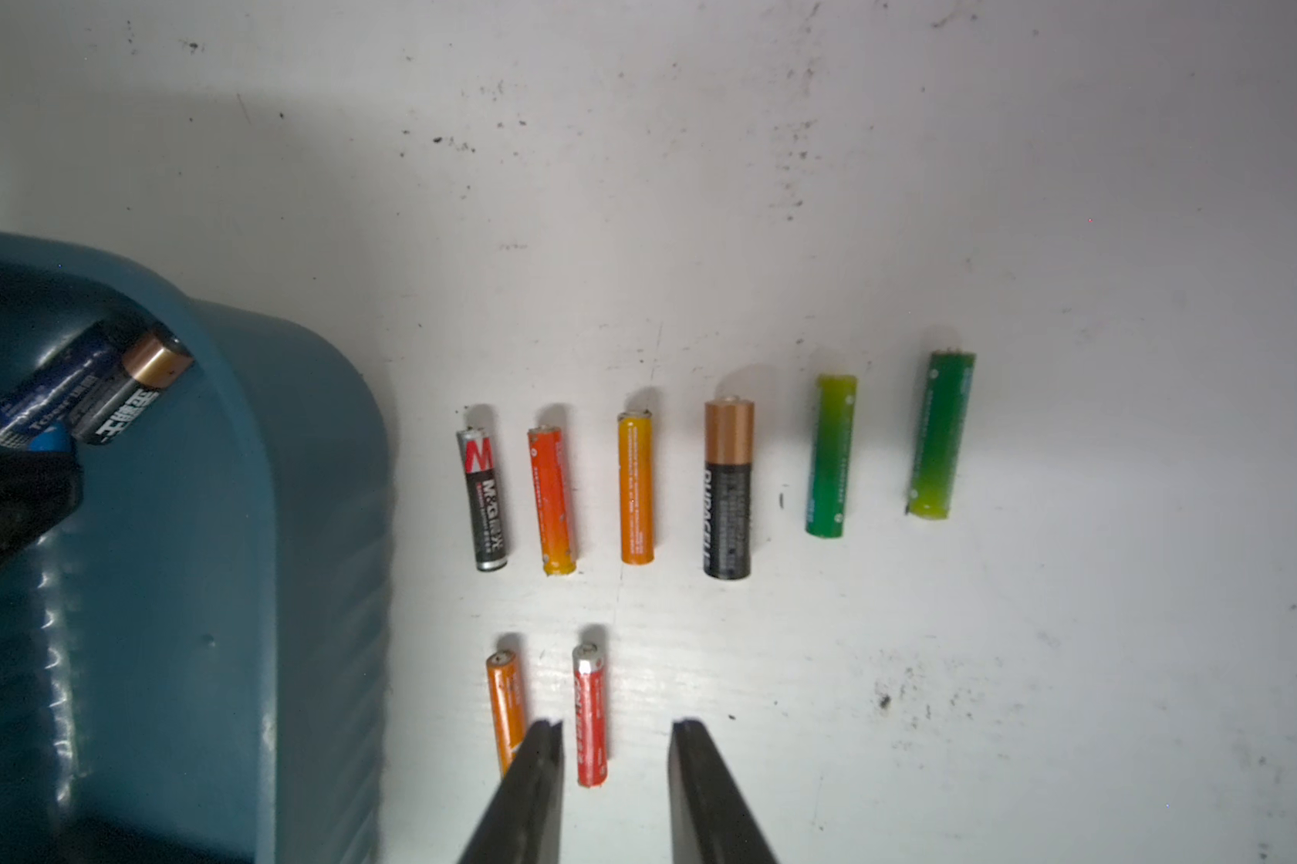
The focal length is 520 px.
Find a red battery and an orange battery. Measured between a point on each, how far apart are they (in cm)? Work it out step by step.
Red battery: pixel (590, 713), depth ≈ 16.6 cm
Orange battery: pixel (504, 701), depth ≈ 16.9 cm
Difference across the image ≈ 2.8 cm
Depth difference = 16.9 - 16.6 = 0.3 cm
Straight-line distance = sqrt(difference across the image^2 + depth difference^2) = sqrt(2.8^2 + 0.3^2) = 2.8 cm
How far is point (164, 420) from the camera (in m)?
0.180
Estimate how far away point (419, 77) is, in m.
0.153
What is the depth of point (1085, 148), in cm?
13.3
